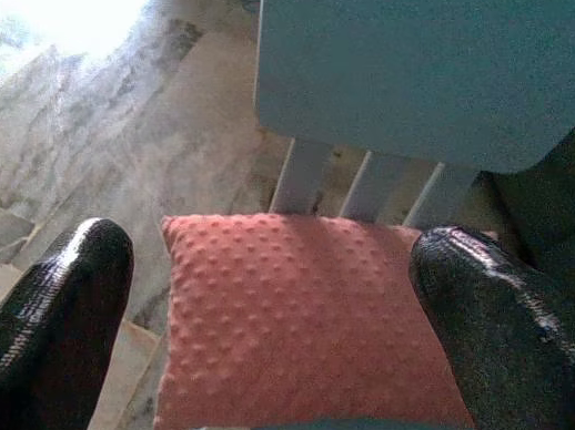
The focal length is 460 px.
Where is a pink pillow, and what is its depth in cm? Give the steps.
Location: (298, 320)
Endpoints: (307, 217), (312, 420)
Apparent size = sqrt((312 - 307)^2 + (420 - 217)^2) = 203 px
Physical size ≈ 22.0 cm
Distance from the camera = focal length * physical size / apparent size = 460 * 22.0 / 203 = 49.9 cm
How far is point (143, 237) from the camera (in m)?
0.894
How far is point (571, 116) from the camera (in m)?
0.461
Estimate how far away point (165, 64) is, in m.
1.191
